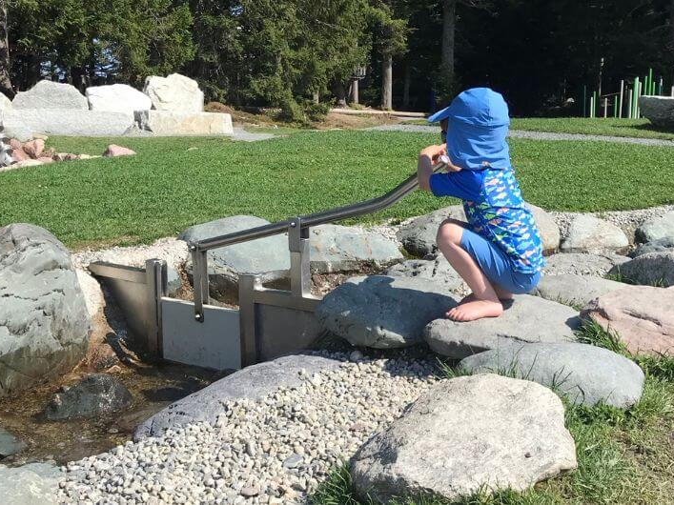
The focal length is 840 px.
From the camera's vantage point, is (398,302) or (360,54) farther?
(360,54)

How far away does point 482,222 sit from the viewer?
4.28m

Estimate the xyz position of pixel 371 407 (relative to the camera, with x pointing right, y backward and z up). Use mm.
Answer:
(159, -3915, -719)

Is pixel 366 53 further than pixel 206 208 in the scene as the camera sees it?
Yes

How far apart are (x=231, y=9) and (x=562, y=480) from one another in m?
25.9

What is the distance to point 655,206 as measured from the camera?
9.76m

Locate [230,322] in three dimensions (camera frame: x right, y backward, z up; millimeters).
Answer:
(-796, -6268, -522)

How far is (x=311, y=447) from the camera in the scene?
12.0 ft

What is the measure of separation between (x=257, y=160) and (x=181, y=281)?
20.6 feet

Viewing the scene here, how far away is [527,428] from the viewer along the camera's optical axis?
10.3ft

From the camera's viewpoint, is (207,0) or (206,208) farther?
(207,0)

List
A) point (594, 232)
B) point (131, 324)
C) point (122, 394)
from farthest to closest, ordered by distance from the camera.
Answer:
1. point (594, 232)
2. point (131, 324)
3. point (122, 394)

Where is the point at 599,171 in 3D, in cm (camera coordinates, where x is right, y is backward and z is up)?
(367, -1185, 113)

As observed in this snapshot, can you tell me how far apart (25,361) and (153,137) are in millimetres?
12963

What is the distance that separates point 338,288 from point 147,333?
277 cm

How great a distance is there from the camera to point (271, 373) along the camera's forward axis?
4461mm

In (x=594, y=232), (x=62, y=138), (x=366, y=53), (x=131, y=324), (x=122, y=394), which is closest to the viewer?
(x=122, y=394)

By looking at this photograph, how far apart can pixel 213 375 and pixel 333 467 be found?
10.2 ft

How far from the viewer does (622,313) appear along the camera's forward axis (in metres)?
4.19

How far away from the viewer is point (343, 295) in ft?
15.1

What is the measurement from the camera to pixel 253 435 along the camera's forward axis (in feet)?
12.8

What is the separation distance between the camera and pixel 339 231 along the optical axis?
7.83 meters

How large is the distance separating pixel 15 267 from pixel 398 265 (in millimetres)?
2932
